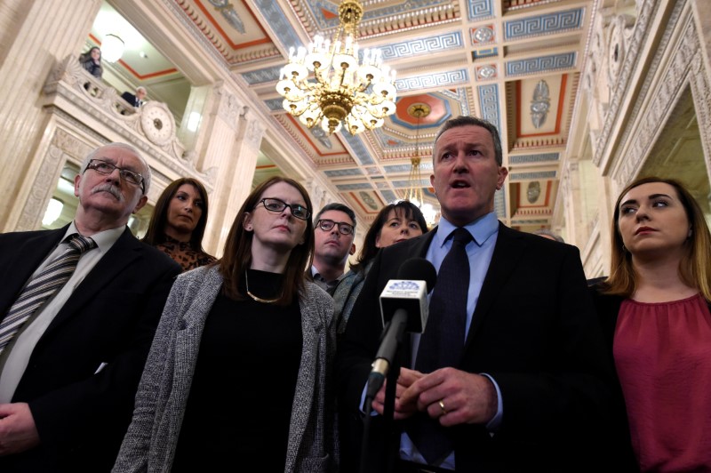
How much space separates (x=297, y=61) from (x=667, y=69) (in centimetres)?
409

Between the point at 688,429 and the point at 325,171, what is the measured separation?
35.1 feet

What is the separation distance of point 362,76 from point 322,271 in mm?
3625

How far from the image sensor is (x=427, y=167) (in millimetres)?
10664

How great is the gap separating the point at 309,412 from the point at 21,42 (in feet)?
18.6

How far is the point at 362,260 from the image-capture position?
2.35m

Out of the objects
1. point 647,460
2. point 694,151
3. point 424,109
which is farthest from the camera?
point 424,109

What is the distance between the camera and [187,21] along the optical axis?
6688mm

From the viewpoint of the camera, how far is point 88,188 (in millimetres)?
1721

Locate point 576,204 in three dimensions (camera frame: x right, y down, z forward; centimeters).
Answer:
(464, -68, 835)

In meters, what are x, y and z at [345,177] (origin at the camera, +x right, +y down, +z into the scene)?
(-0.30, -1.74, 11.70)

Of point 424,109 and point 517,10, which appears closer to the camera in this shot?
point 517,10

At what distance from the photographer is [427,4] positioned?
6.27m

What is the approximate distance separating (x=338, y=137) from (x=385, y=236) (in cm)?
780

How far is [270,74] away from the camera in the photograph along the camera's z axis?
7934mm

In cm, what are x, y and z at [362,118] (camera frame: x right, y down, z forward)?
(10, -176, 596)

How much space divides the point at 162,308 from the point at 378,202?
11.8 metres

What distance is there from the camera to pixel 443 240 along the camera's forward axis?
1.28m

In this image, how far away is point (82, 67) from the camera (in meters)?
5.22

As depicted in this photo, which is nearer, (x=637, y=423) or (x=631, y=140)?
(x=637, y=423)

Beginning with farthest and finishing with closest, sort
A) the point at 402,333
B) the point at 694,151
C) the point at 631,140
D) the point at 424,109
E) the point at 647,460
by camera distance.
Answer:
the point at 424,109 > the point at 631,140 > the point at 694,151 > the point at 647,460 > the point at 402,333

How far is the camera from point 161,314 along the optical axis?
1592 millimetres

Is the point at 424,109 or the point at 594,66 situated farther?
the point at 424,109
